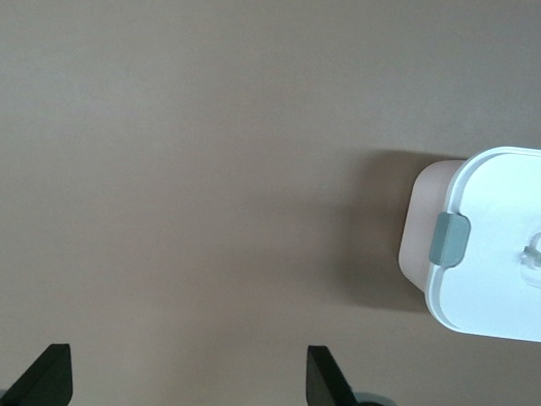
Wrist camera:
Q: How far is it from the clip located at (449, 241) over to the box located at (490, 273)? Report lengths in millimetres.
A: ~74 mm
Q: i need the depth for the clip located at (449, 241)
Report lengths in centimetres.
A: ~48 cm
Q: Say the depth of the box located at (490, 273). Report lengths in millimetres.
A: ~491 mm
